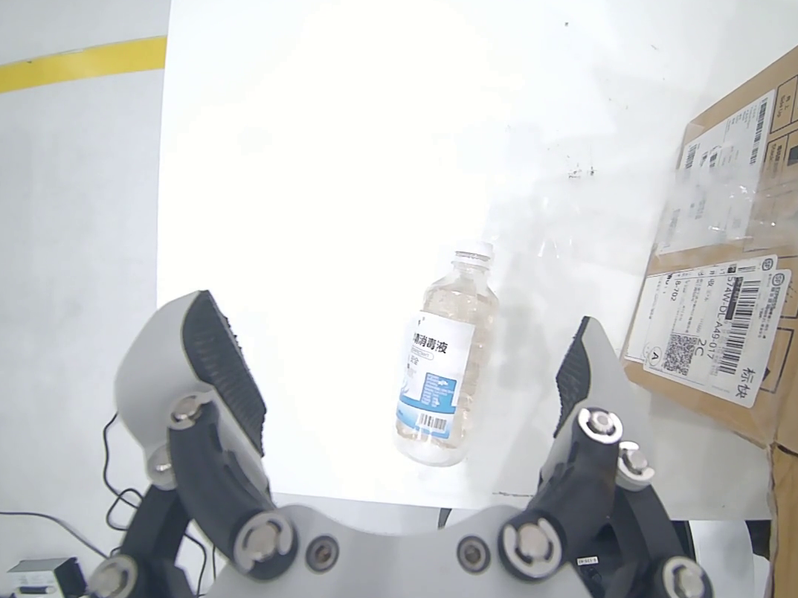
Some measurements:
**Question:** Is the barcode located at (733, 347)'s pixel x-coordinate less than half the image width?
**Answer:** no

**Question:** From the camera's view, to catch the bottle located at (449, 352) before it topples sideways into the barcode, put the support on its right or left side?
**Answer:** right

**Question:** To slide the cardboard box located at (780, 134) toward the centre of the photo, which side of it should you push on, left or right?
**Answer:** right

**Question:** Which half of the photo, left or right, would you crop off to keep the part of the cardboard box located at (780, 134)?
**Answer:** left

